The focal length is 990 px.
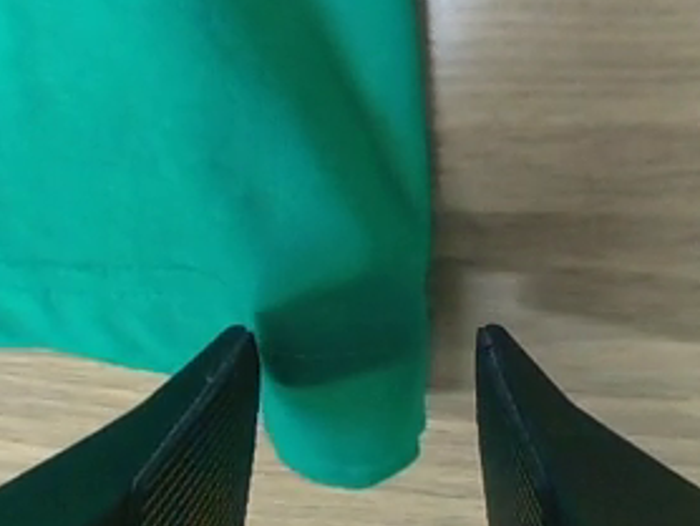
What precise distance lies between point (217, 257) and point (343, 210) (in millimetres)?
29

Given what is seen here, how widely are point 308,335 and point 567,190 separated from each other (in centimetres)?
5.1

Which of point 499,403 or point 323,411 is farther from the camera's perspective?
point 323,411

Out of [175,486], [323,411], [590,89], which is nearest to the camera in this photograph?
[175,486]

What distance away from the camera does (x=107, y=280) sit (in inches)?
7.25

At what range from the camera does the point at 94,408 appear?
0.220 metres

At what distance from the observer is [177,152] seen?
6.31 inches

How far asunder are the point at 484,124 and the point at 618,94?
20 mm

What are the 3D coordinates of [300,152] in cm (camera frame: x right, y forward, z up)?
(-0.7, 14.9, 1.7)

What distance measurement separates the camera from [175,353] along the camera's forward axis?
0.189 m

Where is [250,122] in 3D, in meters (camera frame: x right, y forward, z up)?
(-0.015, 0.150, 0.021)

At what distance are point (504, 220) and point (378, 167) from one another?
0.021m

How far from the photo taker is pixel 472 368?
170mm

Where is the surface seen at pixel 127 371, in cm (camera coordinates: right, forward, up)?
(-4.6, 20.7, -2.2)

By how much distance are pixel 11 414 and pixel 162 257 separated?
8.1 cm

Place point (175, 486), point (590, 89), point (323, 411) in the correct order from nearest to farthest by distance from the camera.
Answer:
point (175, 486) → point (590, 89) → point (323, 411)

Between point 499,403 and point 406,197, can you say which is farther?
point 406,197

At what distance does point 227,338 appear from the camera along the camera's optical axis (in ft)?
0.468

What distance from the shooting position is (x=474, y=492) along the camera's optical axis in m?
0.188

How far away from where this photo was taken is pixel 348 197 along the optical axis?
5.92 inches

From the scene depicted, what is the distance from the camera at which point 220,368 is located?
127 millimetres

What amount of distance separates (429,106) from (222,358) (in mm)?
47
